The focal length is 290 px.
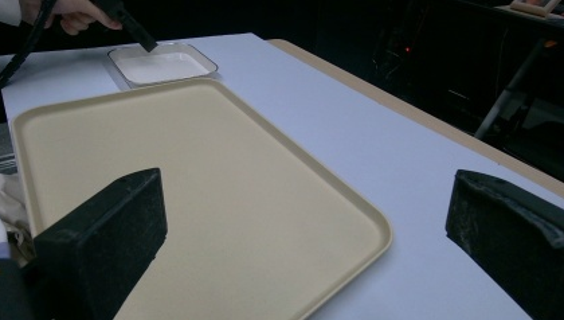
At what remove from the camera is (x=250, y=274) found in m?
0.234

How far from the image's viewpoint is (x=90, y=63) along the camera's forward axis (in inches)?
19.38

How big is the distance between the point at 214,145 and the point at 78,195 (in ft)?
0.482

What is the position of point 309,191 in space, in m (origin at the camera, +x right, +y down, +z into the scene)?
(0.030, 0.034, 0.315)

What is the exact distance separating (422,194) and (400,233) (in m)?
0.074

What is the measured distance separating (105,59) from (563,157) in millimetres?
1196

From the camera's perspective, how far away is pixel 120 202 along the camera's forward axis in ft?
0.221

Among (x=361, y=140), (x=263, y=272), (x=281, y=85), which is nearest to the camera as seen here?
(x=263, y=272)

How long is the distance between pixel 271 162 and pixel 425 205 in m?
0.179

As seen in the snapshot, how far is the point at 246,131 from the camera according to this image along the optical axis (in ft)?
1.274

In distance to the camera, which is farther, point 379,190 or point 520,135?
point 520,135

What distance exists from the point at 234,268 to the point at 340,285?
3.36 inches

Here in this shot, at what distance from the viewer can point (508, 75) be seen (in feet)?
4.960

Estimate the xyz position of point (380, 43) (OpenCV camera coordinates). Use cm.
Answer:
(58.9, -69.3, 173.7)

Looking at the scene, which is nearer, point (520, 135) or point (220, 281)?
point (220, 281)

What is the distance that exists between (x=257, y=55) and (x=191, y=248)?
0.474 meters

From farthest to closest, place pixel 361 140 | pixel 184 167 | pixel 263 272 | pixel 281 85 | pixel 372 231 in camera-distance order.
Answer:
pixel 281 85
pixel 361 140
pixel 184 167
pixel 372 231
pixel 263 272

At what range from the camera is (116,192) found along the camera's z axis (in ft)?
0.237

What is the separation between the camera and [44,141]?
324 millimetres

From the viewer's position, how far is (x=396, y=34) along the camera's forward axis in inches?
66.99

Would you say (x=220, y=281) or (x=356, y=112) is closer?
(x=220, y=281)

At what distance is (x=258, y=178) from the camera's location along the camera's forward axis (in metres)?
0.322

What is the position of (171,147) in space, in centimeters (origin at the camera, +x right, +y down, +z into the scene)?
(-13.1, -1.5, 34.5)
